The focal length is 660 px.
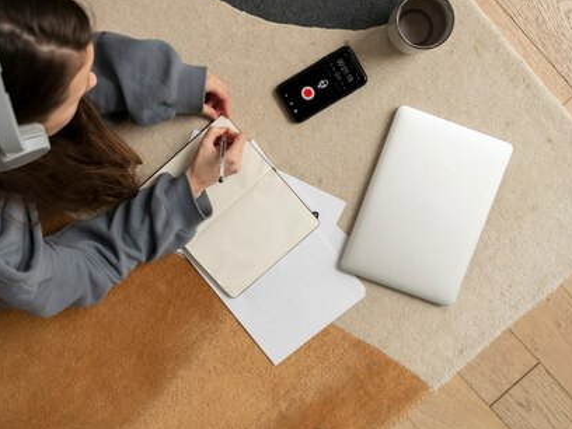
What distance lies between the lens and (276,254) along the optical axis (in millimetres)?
930

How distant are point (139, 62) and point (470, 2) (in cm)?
49

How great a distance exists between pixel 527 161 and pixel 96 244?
2.06 ft

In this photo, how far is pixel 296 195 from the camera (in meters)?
0.93

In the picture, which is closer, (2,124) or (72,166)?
(2,124)

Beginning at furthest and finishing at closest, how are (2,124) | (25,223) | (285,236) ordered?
(285,236) > (25,223) > (2,124)

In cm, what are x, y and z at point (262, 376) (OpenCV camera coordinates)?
(-3, 24, 96)

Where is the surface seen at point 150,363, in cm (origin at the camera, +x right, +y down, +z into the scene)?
(-20, 22, 96)

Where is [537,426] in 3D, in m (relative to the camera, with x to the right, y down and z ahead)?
(0.38, 0.32, 1.02)

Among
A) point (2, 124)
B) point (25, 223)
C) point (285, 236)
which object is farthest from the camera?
point (285, 236)

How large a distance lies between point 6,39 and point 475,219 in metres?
0.66

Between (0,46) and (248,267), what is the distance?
48 cm

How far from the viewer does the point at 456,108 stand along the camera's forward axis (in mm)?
957

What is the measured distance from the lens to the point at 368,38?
95 centimetres

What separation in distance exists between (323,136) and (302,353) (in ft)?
1.04

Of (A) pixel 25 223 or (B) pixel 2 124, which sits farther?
(A) pixel 25 223

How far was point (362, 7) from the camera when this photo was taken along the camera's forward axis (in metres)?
0.95

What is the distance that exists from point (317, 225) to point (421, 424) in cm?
35

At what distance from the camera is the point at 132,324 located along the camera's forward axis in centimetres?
95

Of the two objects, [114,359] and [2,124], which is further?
[114,359]

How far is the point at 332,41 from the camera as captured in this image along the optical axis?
950mm

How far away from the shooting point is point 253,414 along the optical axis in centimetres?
97

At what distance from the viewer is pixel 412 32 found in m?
0.93
